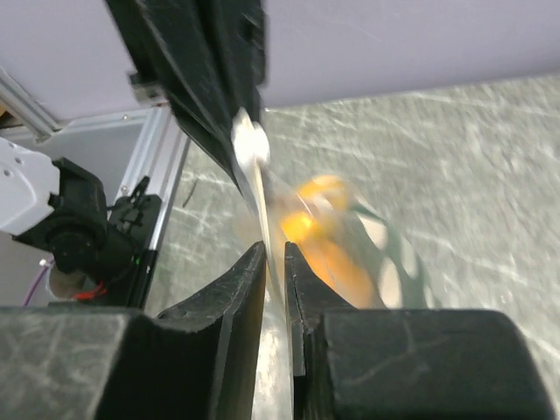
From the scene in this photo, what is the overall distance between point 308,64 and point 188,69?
403 mm

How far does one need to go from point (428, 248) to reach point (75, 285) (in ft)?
1.387

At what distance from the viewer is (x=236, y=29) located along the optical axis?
5.60 inches

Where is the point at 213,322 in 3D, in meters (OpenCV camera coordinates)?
(-0.014, 0.021, 0.065)

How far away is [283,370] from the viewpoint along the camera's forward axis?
1.092ft

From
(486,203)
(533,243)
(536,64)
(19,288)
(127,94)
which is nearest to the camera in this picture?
(533,243)

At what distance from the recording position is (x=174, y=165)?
0.515 metres

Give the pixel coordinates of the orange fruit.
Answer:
(320,232)

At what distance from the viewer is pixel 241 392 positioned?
0.085 m

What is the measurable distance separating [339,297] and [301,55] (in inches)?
18.73

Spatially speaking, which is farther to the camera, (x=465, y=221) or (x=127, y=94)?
(x=127, y=94)

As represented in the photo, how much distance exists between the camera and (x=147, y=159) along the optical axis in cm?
53.2

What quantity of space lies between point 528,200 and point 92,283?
0.515 metres

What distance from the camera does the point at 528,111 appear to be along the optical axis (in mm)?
433

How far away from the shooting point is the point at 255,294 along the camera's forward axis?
4.53 inches

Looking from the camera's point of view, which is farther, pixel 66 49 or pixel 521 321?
pixel 66 49

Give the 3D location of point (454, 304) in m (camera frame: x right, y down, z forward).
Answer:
(0.163, 0.094, 0.332)

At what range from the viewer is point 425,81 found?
51.4cm
